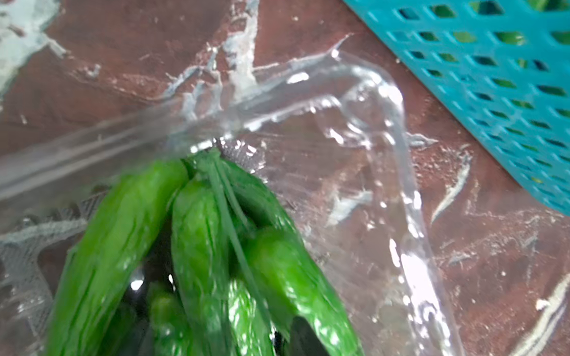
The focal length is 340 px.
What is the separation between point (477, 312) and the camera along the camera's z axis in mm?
210

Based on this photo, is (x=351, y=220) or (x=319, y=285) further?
(x=351, y=220)

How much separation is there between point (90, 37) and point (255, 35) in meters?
0.059

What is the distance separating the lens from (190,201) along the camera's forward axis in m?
0.100

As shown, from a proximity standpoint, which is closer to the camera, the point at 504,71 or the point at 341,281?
the point at 504,71

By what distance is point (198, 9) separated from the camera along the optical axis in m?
0.113

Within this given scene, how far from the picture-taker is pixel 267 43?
0.419ft

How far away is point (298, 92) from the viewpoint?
13.8 cm

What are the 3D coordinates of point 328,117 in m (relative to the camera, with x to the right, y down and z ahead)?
(0.017, -0.024, 0.147)

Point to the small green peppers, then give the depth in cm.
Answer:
(100,257), 9.2 cm

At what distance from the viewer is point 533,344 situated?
23.8 centimetres

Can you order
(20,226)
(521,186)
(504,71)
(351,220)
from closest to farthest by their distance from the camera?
(20,226) < (504,71) < (351,220) < (521,186)

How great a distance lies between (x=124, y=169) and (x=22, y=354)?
0.067 m

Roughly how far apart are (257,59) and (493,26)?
7.1 centimetres

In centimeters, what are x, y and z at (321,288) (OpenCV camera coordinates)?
(1.0, 3.0, 11.1)

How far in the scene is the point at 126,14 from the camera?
0.102m

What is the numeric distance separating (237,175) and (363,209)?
7.0 cm

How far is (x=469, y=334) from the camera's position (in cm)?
21.1

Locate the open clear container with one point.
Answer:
(384, 90)
